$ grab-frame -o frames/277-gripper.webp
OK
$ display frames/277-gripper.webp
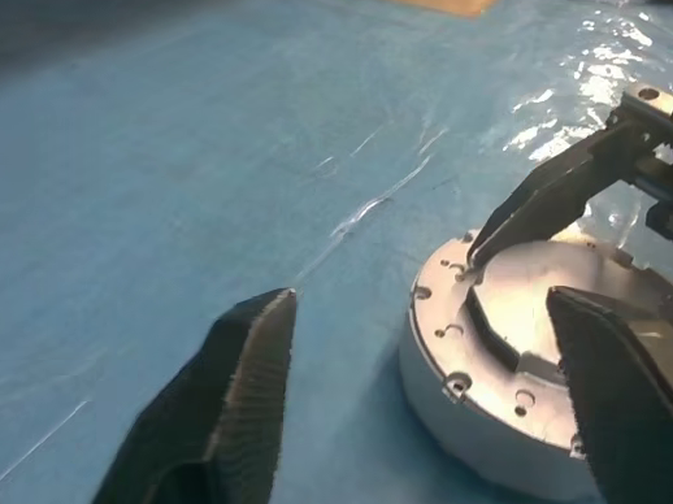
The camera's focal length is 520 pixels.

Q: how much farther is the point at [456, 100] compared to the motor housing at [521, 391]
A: Something like 219 mm.
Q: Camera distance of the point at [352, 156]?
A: The camera is 291 mm from the point at [352, 156].
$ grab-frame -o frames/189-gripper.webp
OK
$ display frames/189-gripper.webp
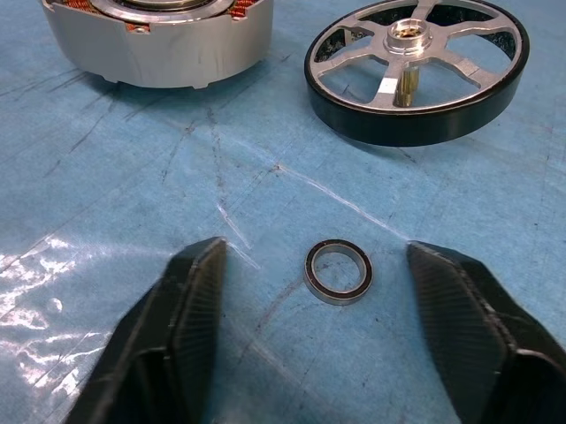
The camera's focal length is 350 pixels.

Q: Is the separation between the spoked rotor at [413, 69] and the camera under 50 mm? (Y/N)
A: N.
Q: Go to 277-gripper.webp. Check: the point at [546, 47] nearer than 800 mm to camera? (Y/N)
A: Y.
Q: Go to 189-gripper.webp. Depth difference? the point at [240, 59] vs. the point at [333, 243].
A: Close to 36 mm.
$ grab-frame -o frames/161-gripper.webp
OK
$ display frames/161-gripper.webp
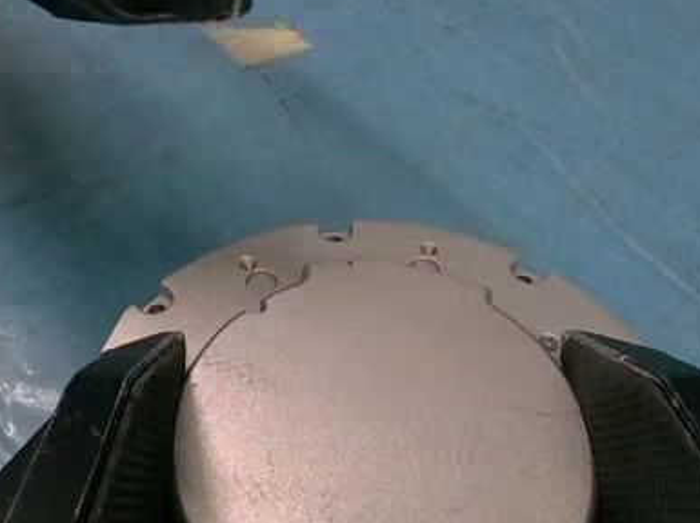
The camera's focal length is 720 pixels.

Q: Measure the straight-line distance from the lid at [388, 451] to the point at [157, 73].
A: Just about 164 mm.
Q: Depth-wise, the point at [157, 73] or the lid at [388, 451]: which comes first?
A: The lid at [388, 451], I think.
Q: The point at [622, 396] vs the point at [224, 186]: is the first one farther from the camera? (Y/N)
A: N.
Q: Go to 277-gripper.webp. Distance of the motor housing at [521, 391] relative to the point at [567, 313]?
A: 50 mm
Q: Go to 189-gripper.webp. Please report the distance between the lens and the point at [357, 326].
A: About 94 mm from the camera.
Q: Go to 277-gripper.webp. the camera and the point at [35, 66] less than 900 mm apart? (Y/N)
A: Y.
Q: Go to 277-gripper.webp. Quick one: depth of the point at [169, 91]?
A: About 344 mm from the camera.
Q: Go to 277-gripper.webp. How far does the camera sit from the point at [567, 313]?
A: Approximately 96 mm.
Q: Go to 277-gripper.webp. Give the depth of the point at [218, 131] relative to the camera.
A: Approximately 305 mm.
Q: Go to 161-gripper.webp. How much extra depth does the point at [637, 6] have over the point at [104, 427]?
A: Roughly 182 mm farther from the camera.
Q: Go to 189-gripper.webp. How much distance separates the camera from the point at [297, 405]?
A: The camera is 83 mm from the point at [297, 405].
